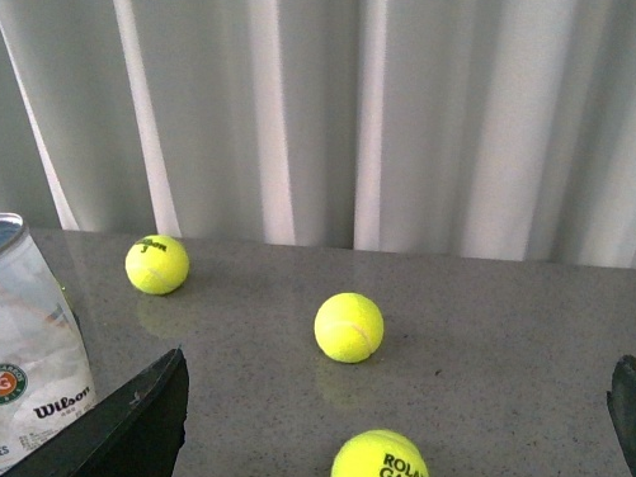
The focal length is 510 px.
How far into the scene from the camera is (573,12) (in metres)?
0.518

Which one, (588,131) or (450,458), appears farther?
(588,131)

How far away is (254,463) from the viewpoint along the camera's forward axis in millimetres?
396

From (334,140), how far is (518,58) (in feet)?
0.787

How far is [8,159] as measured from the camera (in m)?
0.731

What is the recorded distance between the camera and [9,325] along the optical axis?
27.5cm

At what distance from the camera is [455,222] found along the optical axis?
2.296 ft

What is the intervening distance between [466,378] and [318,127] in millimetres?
350

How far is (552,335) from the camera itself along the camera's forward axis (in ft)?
1.734

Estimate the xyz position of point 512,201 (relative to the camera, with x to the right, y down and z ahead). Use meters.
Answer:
(0.250, -0.048, 0.636)

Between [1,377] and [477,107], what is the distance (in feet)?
1.798

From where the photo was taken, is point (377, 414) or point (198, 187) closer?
point (377, 414)

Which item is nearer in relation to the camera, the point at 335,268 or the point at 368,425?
the point at 368,425

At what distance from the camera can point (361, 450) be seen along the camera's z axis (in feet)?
1.074

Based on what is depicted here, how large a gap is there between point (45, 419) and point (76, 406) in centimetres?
2.2

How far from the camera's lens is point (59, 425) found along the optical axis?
12.83 inches

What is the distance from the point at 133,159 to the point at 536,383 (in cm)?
58.7

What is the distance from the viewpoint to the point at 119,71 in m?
0.648

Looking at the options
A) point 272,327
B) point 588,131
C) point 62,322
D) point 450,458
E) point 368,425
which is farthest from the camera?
point 588,131

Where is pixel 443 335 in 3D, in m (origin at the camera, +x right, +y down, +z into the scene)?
(0.135, 0.104, 0.532)

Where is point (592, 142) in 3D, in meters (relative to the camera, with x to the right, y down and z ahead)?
(0.349, -0.122, 0.623)

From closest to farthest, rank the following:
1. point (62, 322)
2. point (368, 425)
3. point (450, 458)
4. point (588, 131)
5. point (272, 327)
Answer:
point (62, 322) < point (450, 458) < point (368, 425) < point (272, 327) < point (588, 131)

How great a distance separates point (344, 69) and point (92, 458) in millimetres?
598
